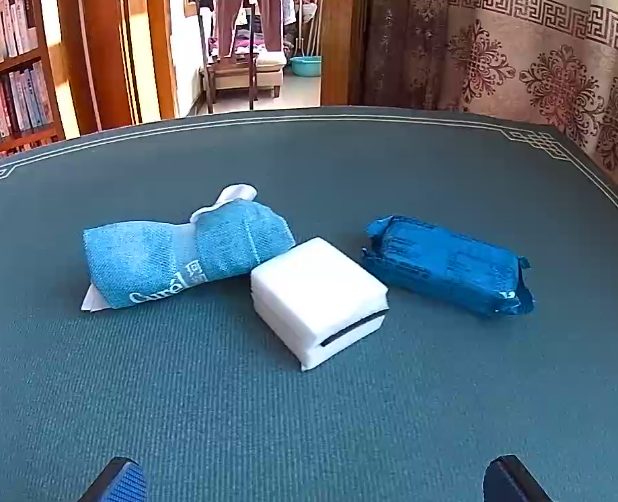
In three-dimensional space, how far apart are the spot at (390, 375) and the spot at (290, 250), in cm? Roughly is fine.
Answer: Roughly 8 cm.
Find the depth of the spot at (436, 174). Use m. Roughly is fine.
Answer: The spot at (436, 174) sits about 0.34 m away.
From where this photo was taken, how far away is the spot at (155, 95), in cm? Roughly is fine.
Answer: Approximately 142 cm.
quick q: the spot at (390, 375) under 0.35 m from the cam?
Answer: Yes.
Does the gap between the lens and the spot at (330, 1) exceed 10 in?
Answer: Yes.
